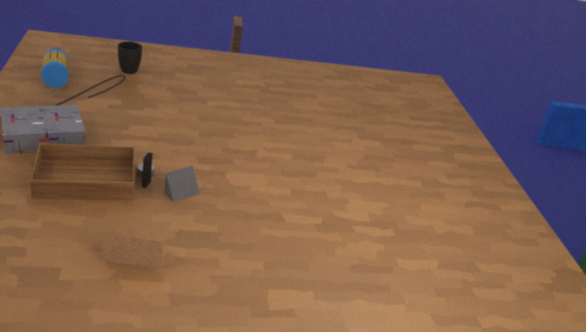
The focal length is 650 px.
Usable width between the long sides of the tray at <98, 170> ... 109 mm
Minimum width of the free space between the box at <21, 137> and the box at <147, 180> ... 146 mm
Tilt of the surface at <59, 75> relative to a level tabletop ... 90 degrees
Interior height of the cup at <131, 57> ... 59 mm
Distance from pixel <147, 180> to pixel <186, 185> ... 67 mm
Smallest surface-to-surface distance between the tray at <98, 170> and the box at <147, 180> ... 13 mm
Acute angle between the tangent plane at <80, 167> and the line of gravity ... 90 degrees
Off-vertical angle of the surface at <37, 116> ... 90 degrees
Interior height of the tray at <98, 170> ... 32 mm
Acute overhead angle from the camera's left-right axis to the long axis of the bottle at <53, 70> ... 74 degrees
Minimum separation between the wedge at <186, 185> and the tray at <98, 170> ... 50 mm
